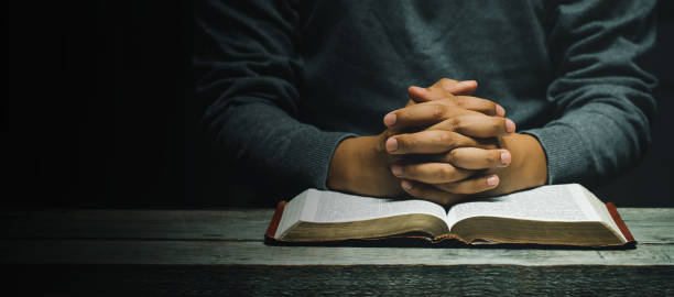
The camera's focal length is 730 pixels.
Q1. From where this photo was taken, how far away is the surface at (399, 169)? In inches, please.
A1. 26

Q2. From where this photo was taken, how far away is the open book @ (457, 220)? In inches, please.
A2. 23

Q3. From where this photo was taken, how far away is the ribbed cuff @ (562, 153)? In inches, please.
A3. 29

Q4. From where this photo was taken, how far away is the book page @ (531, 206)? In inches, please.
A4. 24

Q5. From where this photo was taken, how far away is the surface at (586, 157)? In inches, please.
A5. 30

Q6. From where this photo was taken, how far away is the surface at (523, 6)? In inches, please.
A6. 35

